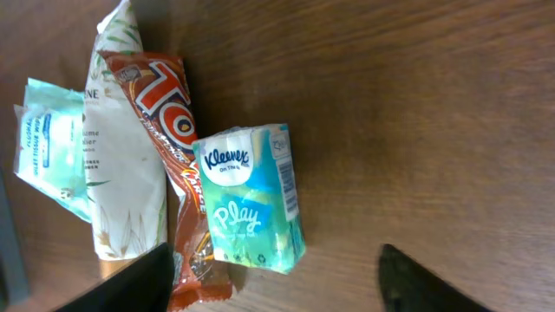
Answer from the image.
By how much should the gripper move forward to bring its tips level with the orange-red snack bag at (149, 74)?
The orange-red snack bag at (149, 74): 10.3 centimetres.
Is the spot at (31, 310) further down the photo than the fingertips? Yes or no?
Yes.
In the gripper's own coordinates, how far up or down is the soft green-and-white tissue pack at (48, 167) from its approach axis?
It's 4.2 centimetres down in the gripper's frame.
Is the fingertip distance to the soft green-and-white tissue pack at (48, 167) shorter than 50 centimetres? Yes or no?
Yes
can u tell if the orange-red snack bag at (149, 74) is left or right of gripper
I'd say left.
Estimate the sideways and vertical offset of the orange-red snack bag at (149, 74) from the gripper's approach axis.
Move the gripper 7.7 centimetres left and 4.5 centimetres up.
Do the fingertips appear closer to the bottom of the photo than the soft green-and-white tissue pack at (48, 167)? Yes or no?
Yes.
